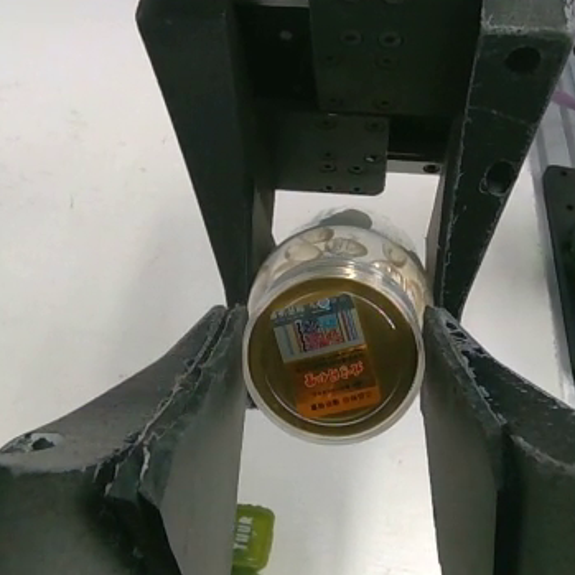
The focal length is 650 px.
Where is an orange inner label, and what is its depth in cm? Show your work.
Location: (333, 386)
Endpoints: (295, 394), (374, 376)
Apparent size = √((374 − 295)² + (394 − 376)²) = 81 px
Real size ≈ 1.8 cm
Distance from the camera = focal length × real size ÷ apparent size = 650 × 1.8 ÷ 81 = 14.4 cm
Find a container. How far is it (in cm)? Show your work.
Location: (338, 300)
Endpoints: (249, 317), (420, 333)
Apparent size = √((420 − 249)² + (333 − 317)²) = 172 px
Real size ≈ 3.7 cm
Distance from the camera = focal length × real size ÷ apparent size = 650 × 3.7 ÷ 172 = 14.0 cm
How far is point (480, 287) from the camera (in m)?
0.459
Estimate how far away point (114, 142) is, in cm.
49.5
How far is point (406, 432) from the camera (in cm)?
38.1
